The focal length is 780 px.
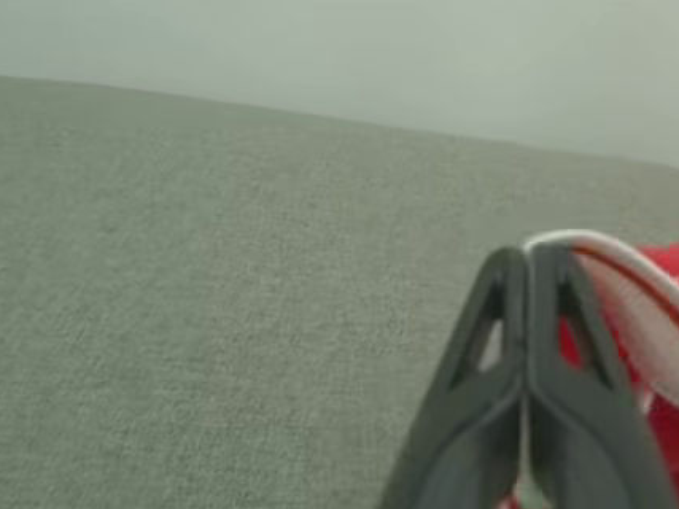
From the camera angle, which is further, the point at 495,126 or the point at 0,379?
the point at 495,126

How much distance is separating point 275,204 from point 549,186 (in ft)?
0.451

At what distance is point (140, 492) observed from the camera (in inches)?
8.88

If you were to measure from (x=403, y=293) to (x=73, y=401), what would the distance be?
0.112 m

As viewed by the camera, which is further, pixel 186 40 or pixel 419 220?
pixel 186 40

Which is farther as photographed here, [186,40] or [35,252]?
[186,40]

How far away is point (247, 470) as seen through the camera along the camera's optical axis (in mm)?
231

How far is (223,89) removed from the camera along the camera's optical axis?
23.54 inches

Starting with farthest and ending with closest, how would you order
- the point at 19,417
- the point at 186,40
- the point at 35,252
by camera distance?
the point at 186,40
the point at 35,252
the point at 19,417

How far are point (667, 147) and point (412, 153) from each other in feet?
0.934

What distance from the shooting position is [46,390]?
0.253 m

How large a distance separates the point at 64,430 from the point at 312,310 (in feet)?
0.276

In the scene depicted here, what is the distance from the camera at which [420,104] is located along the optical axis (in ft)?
1.921

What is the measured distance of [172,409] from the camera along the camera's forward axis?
9.77 inches

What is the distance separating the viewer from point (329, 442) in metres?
0.238

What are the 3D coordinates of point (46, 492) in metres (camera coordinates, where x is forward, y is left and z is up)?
(0.226, 0.075, -0.061)

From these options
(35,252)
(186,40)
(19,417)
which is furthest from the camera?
(186,40)

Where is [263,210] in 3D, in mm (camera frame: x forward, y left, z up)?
(338, 31, 19)

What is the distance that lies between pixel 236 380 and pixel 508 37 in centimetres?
38.5

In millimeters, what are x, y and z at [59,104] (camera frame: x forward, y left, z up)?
(432, 142, 79)

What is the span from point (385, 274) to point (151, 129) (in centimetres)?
16.4

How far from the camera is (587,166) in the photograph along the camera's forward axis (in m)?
0.415

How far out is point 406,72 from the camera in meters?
0.575
